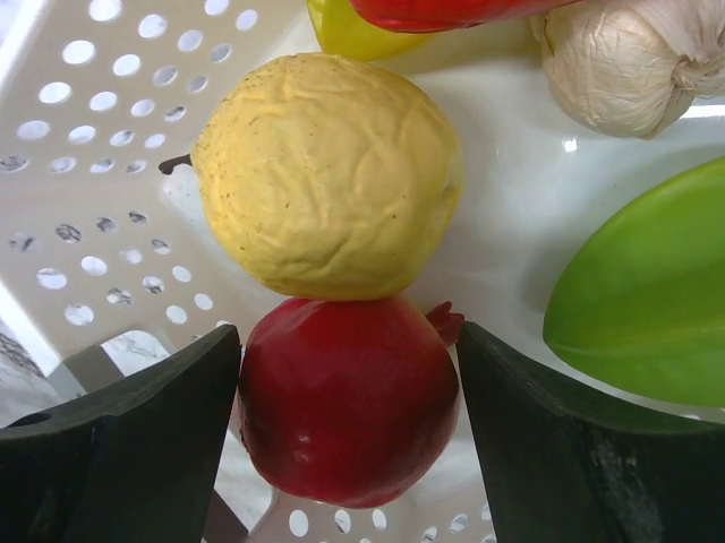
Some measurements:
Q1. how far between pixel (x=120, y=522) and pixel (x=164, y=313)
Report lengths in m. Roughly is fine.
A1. ~0.10 meters

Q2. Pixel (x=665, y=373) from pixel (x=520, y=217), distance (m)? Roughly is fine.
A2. Around 0.07 meters.

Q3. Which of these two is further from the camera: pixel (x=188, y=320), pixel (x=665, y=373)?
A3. Probably pixel (x=188, y=320).

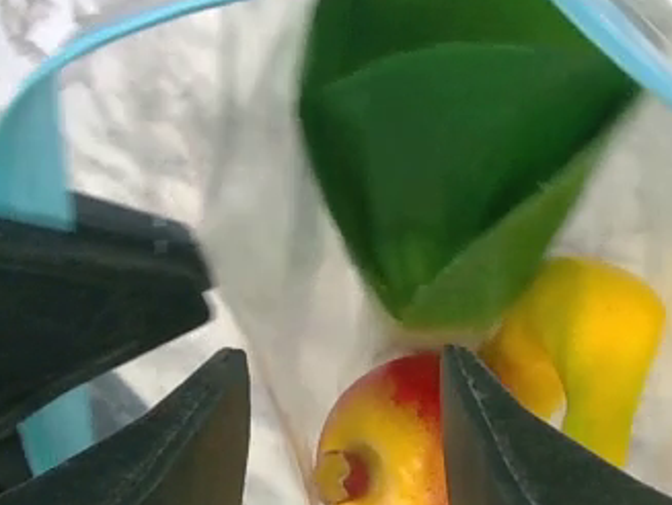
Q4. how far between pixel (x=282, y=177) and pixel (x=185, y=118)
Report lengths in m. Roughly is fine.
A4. ~0.07 meters

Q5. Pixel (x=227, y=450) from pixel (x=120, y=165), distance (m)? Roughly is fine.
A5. Around 0.35 meters.

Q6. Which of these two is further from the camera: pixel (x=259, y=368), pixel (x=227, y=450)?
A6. Probably pixel (x=259, y=368).

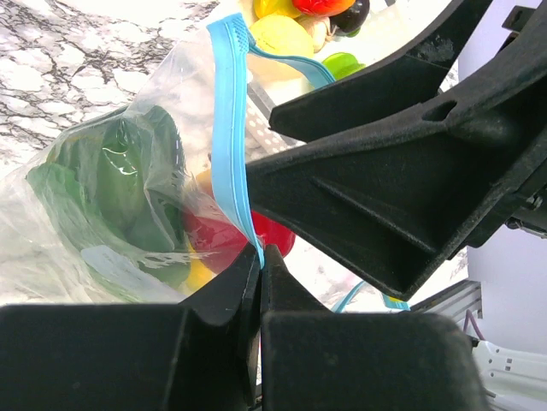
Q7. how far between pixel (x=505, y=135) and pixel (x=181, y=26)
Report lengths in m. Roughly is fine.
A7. ~0.37 meters

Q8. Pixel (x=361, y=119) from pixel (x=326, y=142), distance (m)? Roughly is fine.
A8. Around 0.08 meters.

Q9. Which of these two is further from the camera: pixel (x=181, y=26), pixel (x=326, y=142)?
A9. Probably pixel (x=181, y=26).

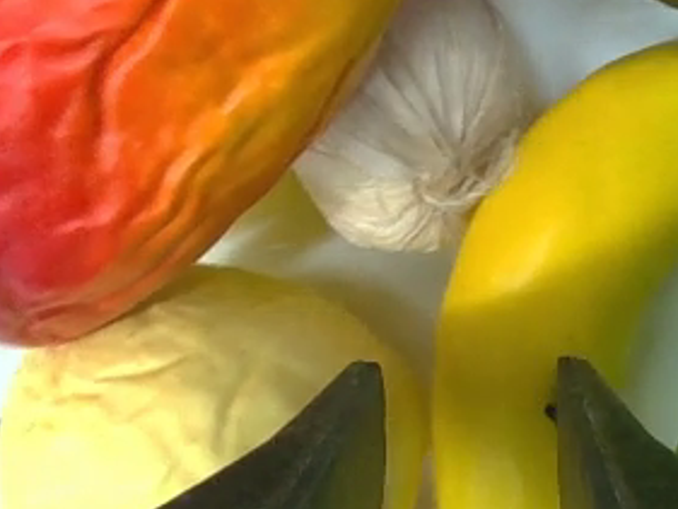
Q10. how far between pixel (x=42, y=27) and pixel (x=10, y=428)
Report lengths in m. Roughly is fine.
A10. ~0.07 meters

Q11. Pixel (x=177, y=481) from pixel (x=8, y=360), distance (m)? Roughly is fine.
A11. Around 0.07 meters.

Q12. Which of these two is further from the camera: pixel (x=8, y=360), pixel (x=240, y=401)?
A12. Probably pixel (x=8, y=360).

